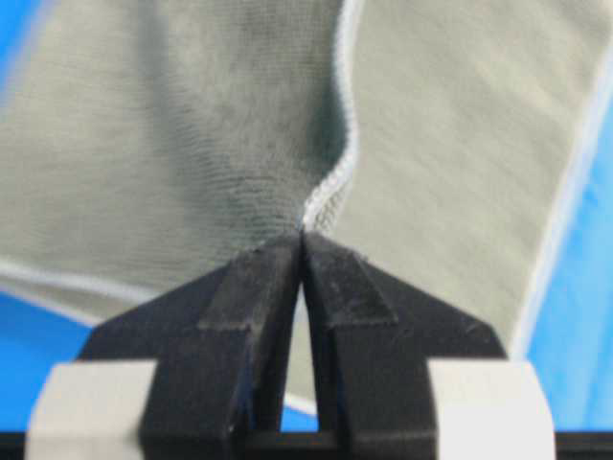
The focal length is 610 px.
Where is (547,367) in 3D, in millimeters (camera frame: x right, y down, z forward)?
(118, 66, 284)

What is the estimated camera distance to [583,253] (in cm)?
29.6

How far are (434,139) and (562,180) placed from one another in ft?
0.22

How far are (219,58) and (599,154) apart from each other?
0.19 meters

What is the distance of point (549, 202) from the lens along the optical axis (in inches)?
11.59

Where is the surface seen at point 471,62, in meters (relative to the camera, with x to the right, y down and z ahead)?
(0.087, -0.081, 0.302)

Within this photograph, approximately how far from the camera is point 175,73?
27.7cm

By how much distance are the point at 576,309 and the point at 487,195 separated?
0.228 ft

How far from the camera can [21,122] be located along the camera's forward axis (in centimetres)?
27.0

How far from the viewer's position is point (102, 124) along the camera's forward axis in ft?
0.90

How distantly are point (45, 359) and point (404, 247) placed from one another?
0.16 meters

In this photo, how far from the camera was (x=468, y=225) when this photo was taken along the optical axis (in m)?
0.29

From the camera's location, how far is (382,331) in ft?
0.27

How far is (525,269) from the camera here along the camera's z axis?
0.947ft

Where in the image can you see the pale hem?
(330, 187)
